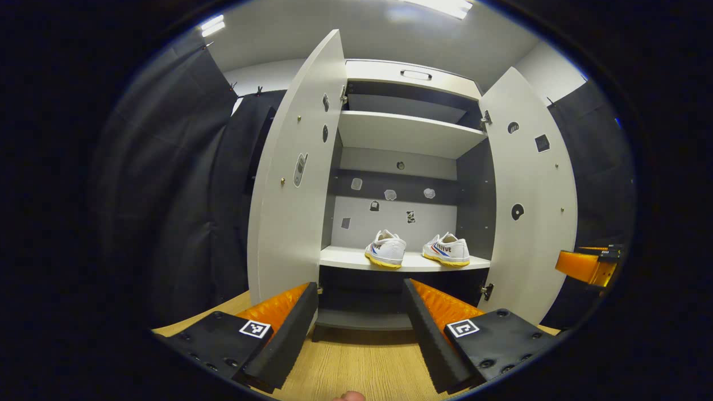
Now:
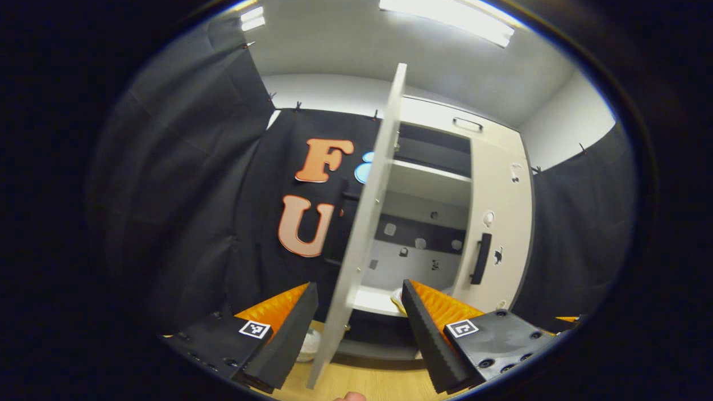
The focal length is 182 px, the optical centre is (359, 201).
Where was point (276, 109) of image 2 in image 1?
[239, 97]
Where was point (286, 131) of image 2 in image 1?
[249, 115]
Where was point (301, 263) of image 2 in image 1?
hidden
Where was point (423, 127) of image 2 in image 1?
[370, 80]
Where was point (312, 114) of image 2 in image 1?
[273, 96]
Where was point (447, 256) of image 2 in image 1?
[421, 206]
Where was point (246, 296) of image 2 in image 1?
[232, 280]
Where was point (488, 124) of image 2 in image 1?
[439, 74]
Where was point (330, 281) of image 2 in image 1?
hidden
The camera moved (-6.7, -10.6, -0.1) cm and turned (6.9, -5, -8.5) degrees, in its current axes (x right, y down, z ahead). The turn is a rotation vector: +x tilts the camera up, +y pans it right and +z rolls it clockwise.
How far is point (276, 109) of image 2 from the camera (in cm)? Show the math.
In image 1: (239, 97)
Lens distortion: too large to triangulate
Estimated depth ~ 115.9 cm
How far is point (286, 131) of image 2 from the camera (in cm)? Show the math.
In image 1: (249, 115)
Lens distortion: too large to triangulate
Estimated depth ~ 105.7 cm
